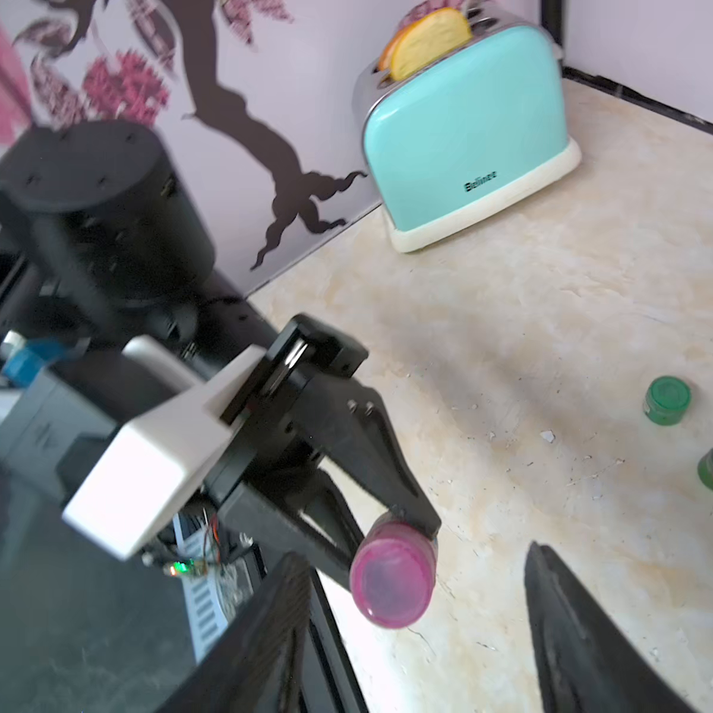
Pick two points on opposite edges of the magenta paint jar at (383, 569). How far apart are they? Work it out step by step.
Physical size ≈ 3.2 cm
Edge pixels: (356, 553), (430, 597)
Size in the image = √((430 - 356)² + (597 - 553)²) = 86 px
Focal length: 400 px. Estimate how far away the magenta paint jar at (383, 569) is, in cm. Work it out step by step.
Depth = focal length · physical size / size in the image = 400 · 3.2 / 86 = 14.9 cm
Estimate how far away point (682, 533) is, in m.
0.332
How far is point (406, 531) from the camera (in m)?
0.164
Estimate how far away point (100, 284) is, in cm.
18.0
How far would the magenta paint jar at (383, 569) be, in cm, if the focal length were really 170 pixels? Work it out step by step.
Depth = focal length · physical size / size in the image = 170 · 3.2 / 86 = 6.3 cm
